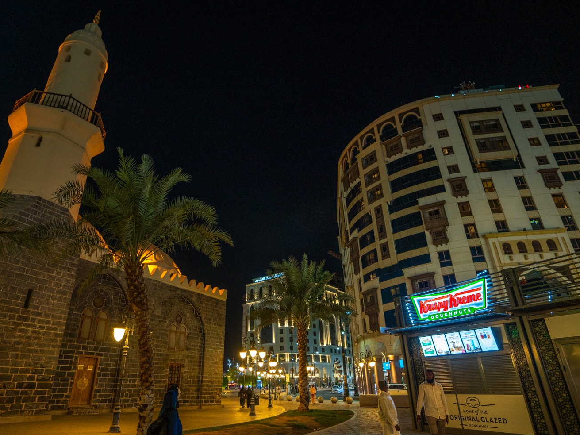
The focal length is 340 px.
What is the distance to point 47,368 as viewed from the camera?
47.4ft

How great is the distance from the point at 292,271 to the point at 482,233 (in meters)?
22.1

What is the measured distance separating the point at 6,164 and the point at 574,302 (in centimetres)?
2356

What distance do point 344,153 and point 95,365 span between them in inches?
1622

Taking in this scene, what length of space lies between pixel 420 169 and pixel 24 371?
122ft

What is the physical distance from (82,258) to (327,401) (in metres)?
25.5

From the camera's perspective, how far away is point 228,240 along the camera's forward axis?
12.1m

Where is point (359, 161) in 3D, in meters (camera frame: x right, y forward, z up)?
(9.38, 45.51, 7.57)

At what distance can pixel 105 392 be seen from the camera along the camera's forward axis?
17.6 meters

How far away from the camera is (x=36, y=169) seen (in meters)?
16.5

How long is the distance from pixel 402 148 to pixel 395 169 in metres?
2.74

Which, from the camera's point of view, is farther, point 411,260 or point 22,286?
point 411,260

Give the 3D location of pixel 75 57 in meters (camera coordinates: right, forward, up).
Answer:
(-13.04, 20.56, 9.72)

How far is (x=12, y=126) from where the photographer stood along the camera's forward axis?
18.0 meters

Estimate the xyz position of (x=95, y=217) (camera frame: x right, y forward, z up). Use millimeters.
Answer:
(-6672, 11717, 3)

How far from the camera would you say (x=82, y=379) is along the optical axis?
16.9 meters

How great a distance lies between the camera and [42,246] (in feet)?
37.7

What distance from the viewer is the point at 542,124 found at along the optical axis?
123ft

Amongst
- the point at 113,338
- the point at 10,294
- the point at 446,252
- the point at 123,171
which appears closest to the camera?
the point at 123,171

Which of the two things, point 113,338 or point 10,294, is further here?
point 113,338

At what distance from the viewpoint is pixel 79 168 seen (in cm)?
1400

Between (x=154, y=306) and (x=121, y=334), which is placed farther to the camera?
(x=154, y=306)

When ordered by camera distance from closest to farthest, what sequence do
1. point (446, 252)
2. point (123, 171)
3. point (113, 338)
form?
1. point (123, 171)
2. point (113, 338)
3. point (446, 252)
